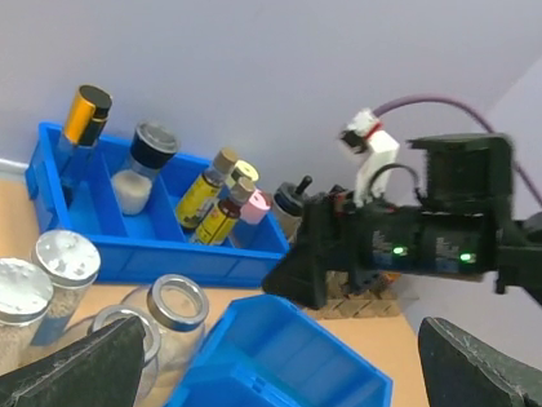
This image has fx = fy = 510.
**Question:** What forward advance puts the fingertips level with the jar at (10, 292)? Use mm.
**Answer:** ~150 mm

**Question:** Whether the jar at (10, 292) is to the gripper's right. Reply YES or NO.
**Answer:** NO

